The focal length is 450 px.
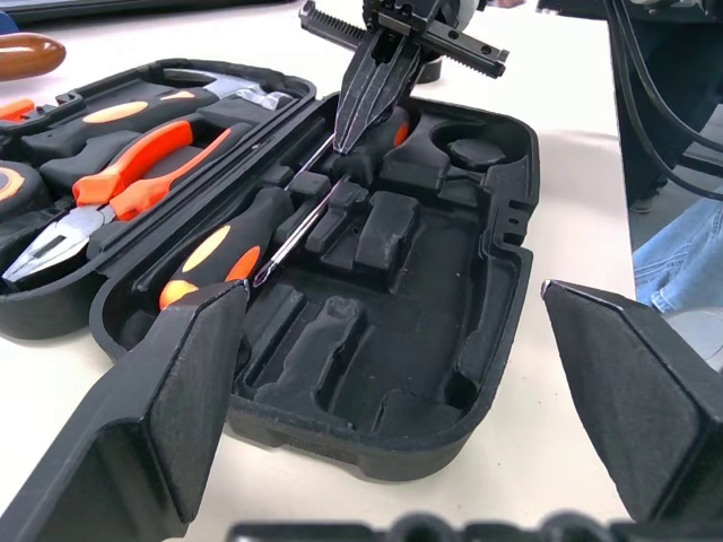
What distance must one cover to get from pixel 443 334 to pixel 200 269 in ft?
0.31

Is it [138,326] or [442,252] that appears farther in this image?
[442,252]

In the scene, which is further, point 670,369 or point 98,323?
point 98,323

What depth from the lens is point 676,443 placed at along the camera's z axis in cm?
6.1

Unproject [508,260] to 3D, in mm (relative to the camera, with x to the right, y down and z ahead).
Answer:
(60, -5, 183)

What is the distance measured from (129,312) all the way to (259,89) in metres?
0.21

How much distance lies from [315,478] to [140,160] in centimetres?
18.3

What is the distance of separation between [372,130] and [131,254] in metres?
0.14

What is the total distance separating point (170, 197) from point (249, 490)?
12.8 cm

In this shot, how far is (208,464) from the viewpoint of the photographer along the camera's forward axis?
0.08 meters

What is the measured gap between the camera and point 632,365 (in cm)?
7.1

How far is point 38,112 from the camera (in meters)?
0.26

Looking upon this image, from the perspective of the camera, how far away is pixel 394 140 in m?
0.27

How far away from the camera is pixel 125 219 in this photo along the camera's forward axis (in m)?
0.20

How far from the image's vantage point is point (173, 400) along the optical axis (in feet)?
0.21

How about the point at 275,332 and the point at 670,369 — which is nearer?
the point at 670,369

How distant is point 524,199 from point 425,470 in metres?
0.14

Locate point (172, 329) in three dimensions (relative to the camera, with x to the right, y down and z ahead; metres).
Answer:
(-0.031, 0.009, 0.073)

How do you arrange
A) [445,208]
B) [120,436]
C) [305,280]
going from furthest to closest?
1. [445,208]
2. [305,280]
3. [120,436]

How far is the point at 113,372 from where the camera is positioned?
6.6 centimetres

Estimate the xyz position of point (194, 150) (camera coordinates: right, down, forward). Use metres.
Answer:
(-0.093, -0.068, 0.249)

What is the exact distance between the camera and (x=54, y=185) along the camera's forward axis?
21.8 cm

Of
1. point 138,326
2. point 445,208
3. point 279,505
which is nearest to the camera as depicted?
point 279,505
